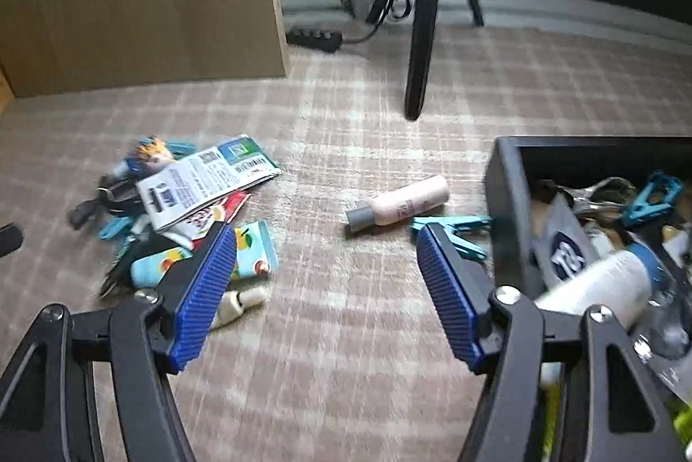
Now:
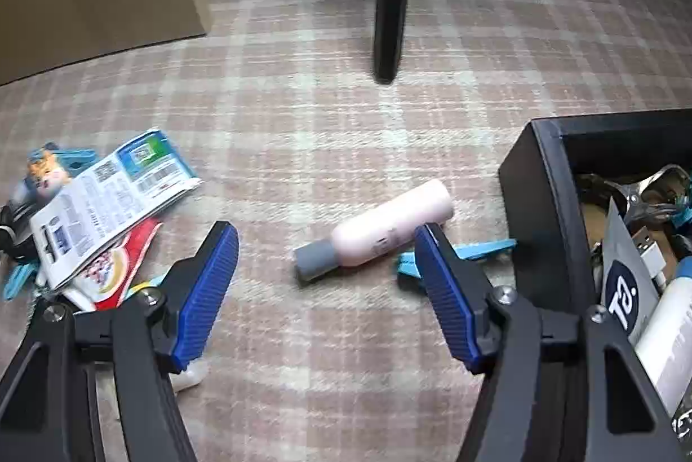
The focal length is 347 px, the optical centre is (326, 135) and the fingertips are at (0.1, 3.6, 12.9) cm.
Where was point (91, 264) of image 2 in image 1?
[193, 215]
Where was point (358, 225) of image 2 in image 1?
[387, 198]
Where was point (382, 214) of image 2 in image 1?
[402, 193]
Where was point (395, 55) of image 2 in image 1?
[419, 102]
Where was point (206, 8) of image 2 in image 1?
[287, 56]
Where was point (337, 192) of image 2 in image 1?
[374, 184]
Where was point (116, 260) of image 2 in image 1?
[216, 212]
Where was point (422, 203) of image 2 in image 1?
[429, 189]
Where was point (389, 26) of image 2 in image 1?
[416, 80]
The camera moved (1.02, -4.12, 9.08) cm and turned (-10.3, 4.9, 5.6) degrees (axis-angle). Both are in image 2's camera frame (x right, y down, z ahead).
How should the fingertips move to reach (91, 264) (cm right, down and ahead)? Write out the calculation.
In image 1: (193, 215)
Lens distortion: too large to triangulate
Depth by eye ≈ 14.1 cm
Right of the camera ≈ -12.2 cm
Down from the camera ≈ 6.7 cm
Offset = (right, down, depth) - fingertips = (-12.2, 6.7, 14.1) - (0.1, 3.6, 12.9) = (-12.3, 3.1, 1.2) cm
Between the fingers? no
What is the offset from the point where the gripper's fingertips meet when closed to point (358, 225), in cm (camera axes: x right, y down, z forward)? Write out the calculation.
In image 1: (387, 198)
Lens distortion: small
Corrected for the turn = (387, 198) rotated by (10.3, -4.9, -5.6) degrees = (359, 130)
Shift in y = 130 - 225 = -95 px
Pixels from centre = 130 - 135 = -5 px
Depth = (focal length * move down - pixels from centre * move ahead) / shift = (347 * (-4.12) - (-5) * 9.08) / (-95) = (-1429.64 - (-45.4)) / (-95) = -1384.24 / (-95) = 14.6 cm
Right of the camera ≈ 1.4 cm
Down from the camera ≈ 3.9 cm
Offset = (right, down, depth) - fingertips = (1.4, 3.9, 14.6) - (0.1, 3.6, 12.9) = (1.3, 0.3, 1.7) cm
Between the fingers? maybe
